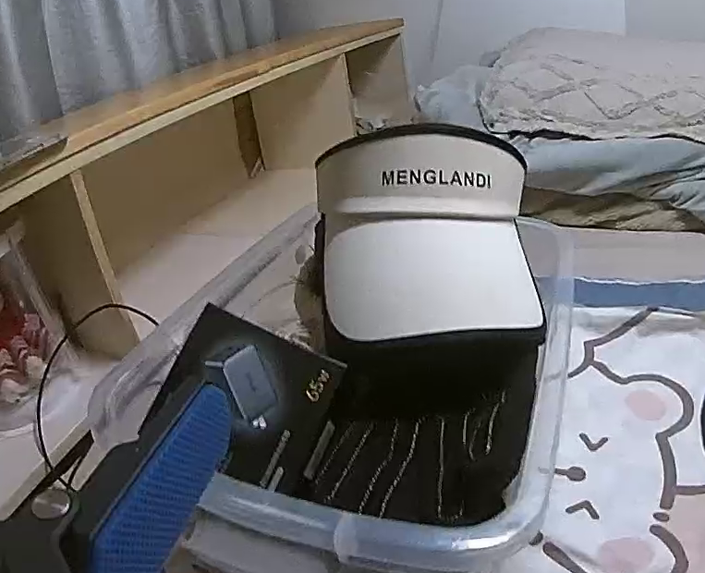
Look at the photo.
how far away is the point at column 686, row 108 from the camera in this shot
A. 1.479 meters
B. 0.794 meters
B. 0.794 meters
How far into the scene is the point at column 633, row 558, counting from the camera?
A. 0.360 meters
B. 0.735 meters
A. 0.360 meters
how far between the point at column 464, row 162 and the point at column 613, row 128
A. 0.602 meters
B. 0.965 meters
A. 0.602 meters
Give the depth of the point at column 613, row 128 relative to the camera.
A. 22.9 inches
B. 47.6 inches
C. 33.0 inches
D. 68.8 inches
C. 33.0 inches
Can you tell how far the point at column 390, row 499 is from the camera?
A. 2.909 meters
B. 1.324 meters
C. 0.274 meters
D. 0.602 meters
C. 0.274 meters
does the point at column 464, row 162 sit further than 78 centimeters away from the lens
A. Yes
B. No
B. No
